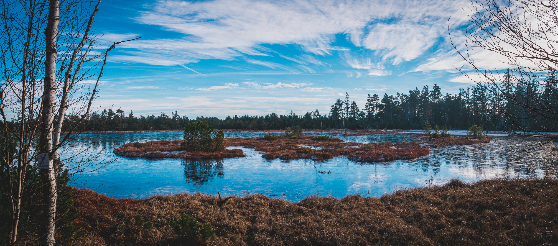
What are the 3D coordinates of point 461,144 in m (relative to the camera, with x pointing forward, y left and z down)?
(30.34, -23.59, 2.76)

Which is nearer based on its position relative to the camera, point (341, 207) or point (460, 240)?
point (460, 240)

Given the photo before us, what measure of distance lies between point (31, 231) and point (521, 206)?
12264 millimetres

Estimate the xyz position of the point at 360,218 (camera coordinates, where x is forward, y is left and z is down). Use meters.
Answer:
(6.93, -2.43, 2.83)

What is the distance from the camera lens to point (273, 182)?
13.2m

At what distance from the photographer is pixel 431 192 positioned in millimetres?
9477

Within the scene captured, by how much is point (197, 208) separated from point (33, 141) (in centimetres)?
539

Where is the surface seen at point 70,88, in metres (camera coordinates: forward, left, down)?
(3.27, 2.92, -0.48)

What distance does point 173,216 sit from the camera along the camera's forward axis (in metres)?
7.02

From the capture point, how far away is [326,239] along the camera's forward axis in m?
5.61

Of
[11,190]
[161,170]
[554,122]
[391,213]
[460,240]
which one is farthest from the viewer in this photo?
[161,170]

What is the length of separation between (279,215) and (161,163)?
15.9 metres

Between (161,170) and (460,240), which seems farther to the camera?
(161,170)

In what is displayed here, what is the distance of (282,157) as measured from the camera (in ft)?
72.2

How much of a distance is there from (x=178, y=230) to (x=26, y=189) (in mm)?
2711

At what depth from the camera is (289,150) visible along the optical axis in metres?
25.0

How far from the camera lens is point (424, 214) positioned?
6.90 metres

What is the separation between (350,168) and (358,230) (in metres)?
11.4

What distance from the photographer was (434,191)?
31.6ft

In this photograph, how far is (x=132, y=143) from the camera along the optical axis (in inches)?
1284

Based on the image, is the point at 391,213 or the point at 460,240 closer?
the point at 460,240

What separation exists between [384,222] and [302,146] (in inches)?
944

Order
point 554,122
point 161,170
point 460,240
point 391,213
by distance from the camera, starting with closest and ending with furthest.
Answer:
1. point 554,122
2. point 460,240
3. point 391,213
4. point 161,170
